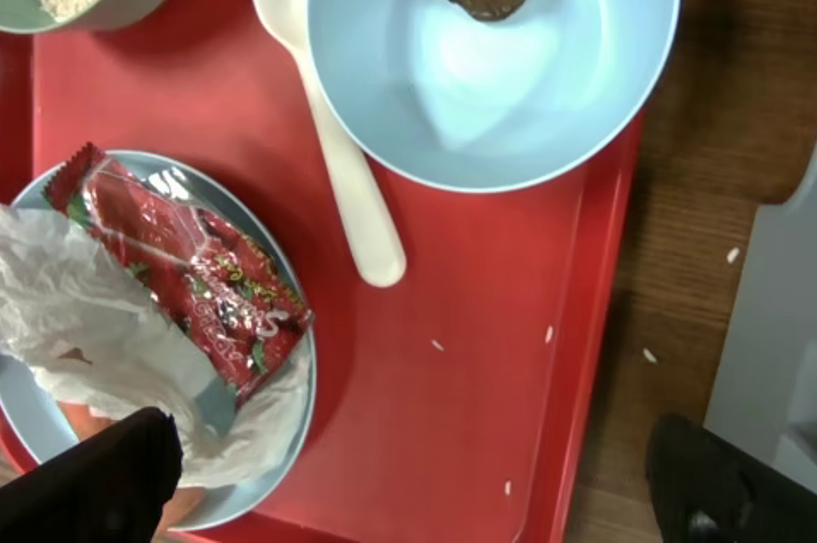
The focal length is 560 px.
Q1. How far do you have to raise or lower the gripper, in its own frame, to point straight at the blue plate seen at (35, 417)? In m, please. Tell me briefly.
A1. Move the gripper 0.136 m down.

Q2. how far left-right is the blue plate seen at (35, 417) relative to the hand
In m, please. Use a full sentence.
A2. Relative to the jaws, the side-to-side position of the blue plate seen at (35, 417) is 0.196 m to the left.

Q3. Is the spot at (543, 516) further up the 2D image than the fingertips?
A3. No.

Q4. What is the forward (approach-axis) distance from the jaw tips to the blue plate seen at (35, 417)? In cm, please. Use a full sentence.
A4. The along-axis distance from the fingertips to the blue plate seen at (35, 417) works out to 14.9 cm.

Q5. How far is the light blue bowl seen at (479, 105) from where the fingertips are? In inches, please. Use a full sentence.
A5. The Euclidean distance from the gripper fingertips to the light blue bowl seen at (479, 105) is 6.2 in.

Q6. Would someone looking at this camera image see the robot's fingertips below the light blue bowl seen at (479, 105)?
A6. Yes.

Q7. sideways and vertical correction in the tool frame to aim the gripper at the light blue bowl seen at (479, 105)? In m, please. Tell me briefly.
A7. Move 0.028 m to the right and 0.026 m up.

